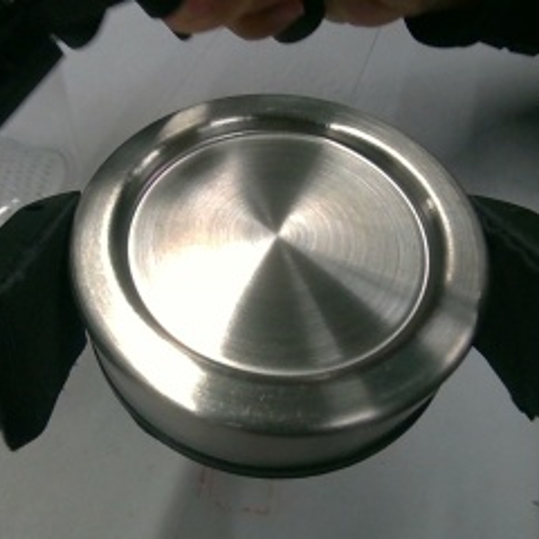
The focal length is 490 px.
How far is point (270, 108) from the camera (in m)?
0.101
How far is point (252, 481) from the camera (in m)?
0.163
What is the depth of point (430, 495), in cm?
16.5
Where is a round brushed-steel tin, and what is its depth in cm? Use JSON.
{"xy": [277, 248], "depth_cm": 8.7}
